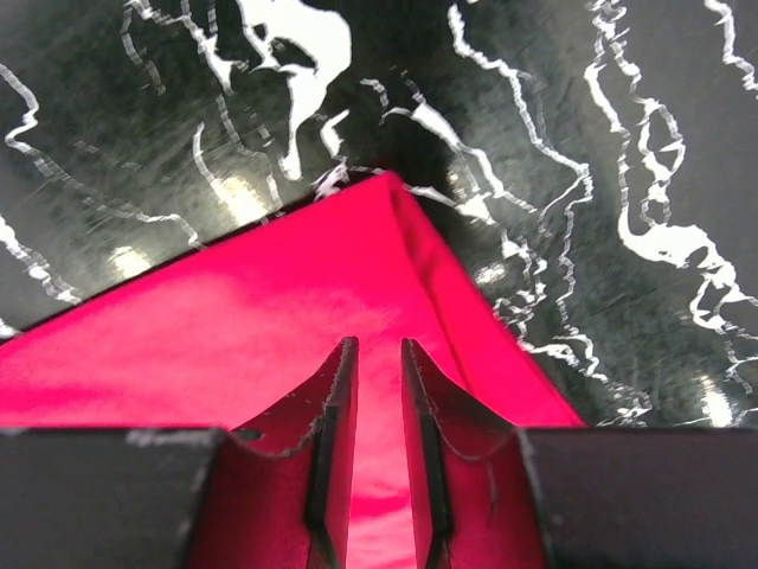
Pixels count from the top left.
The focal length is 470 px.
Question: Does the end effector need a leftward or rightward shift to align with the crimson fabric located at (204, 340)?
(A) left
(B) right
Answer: A

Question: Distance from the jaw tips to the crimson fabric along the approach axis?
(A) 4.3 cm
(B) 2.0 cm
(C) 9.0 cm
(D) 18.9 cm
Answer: B

